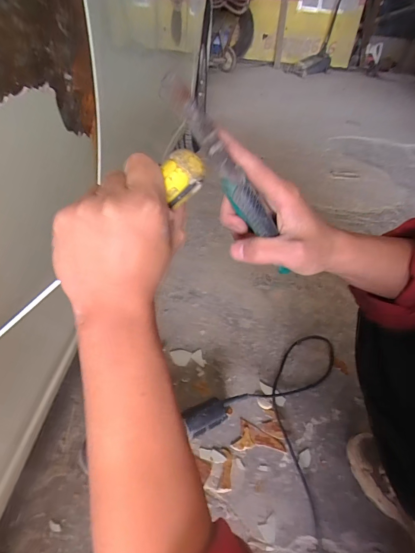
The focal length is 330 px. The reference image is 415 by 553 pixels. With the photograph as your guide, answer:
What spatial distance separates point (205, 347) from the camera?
2.856 ft

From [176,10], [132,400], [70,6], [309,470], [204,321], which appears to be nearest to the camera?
[132,400]

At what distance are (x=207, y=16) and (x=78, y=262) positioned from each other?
182.9 centimetres

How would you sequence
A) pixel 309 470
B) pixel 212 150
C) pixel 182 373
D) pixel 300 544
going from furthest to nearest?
pixel 182 373 → pixel 309 470 → pixel 300 544 → pixel 212 150

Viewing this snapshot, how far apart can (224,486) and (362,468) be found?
0.863 ft

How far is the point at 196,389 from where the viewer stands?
2.560 feet

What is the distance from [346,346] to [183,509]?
2.594 ft

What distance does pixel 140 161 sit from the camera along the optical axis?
0.756ft

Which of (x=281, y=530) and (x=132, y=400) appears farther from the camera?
(x=281, y=530)

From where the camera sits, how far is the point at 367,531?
0.584 meters

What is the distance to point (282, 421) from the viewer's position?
72.6 centimetres

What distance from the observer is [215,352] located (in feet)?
2.822

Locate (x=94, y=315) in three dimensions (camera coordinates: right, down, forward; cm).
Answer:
(-7.7, 2.6, 22.6)

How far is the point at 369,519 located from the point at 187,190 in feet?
2.250

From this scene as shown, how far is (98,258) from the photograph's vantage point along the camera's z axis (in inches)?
8.63

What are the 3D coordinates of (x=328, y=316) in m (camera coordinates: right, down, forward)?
(0.354, 0.117, 0.974)

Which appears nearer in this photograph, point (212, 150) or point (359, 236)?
point (212, 150)

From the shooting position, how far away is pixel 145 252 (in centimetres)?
22.3

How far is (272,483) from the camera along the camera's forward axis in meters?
0.635

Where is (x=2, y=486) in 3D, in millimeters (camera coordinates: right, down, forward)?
(-372, 382, 603)

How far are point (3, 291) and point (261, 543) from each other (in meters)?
0.590

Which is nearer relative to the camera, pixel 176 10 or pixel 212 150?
pixel 212 150

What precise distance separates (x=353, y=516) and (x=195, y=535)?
1.856 ft
